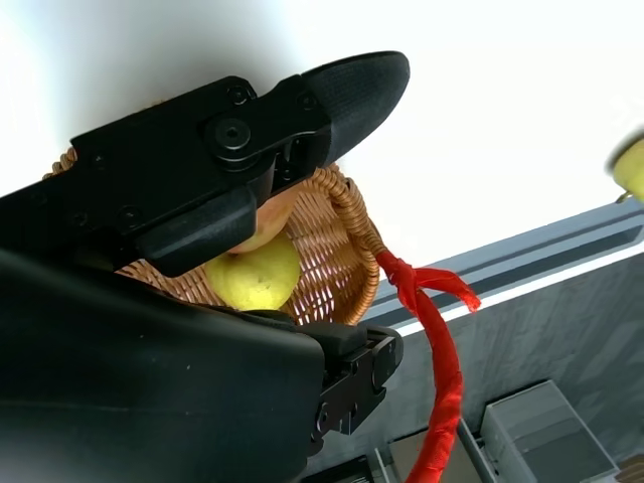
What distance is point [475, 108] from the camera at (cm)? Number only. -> 30.1
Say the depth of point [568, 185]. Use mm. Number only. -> 396
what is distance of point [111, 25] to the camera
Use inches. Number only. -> 8.0
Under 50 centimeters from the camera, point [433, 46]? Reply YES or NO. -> YES
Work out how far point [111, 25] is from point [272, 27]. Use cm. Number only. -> 8.3
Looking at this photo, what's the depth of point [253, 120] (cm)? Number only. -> 7.9
